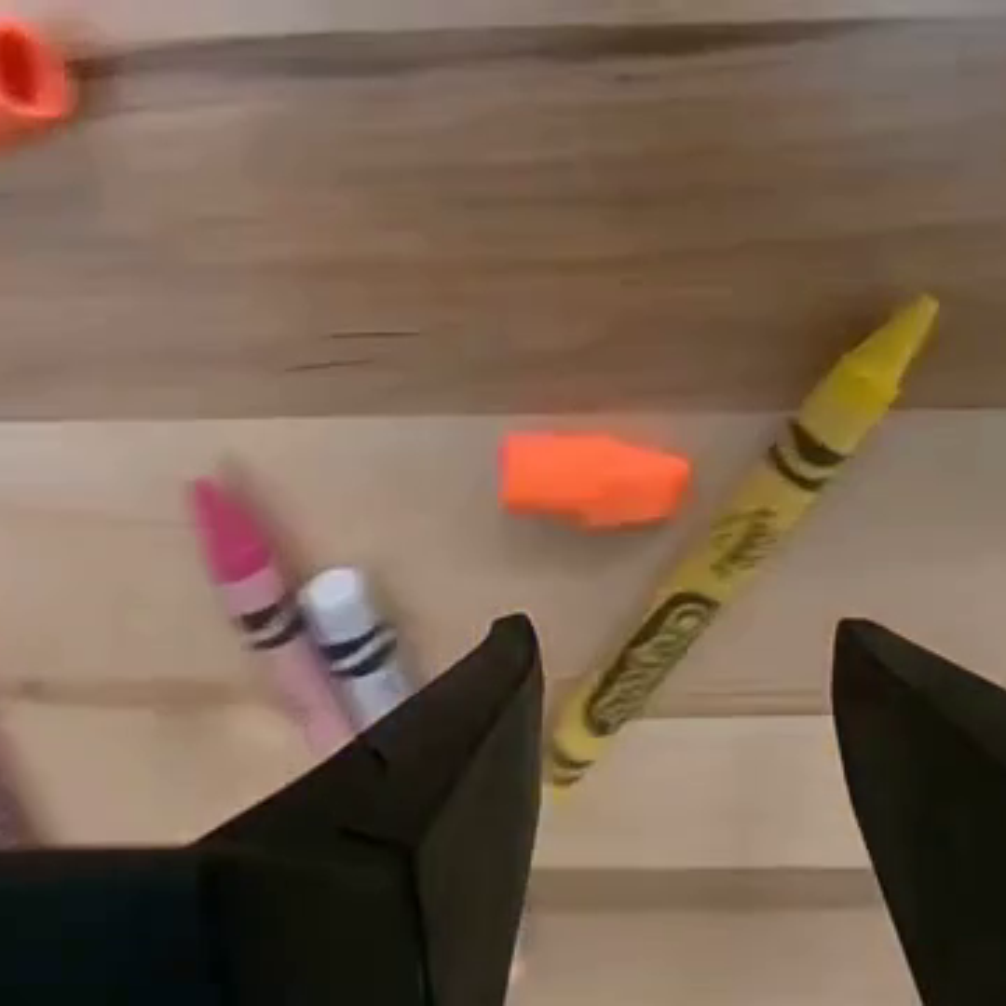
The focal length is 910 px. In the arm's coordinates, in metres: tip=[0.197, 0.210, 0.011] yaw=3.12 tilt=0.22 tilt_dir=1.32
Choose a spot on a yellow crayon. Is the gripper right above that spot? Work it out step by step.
Yellow crayon: at (733, 549)
Spot straight below the gripper: (699, 572)
Gap right in the image ≈ 0.004 m
Gap up in the image ≈ 0.003 m
Image right, in the arm's axes = (cos(yaw), sin(yaw)) = (cos(3.12), sin(3.12)) = (-1.000, 0.022)
Image up, in the arm's axes = (-sin(yaw), cos(yaw)) = (-0.022, -1.000)
Move = gap right × image right + gap up × image up = 0.004 × (-1.000, 0.022) + 0.003 × (-0.022, -1.000) = (-0.004, -0.003) m
Goal = tip + move = (0.197, 0.210) + (-0.004, -0.003) = (0.193, 0.207) m
Distance to move = √((-0.004)² + (-0.003)²) = 0.005 m
Lined up (within 0.02 m)? 0.005 < 0.02, so yes
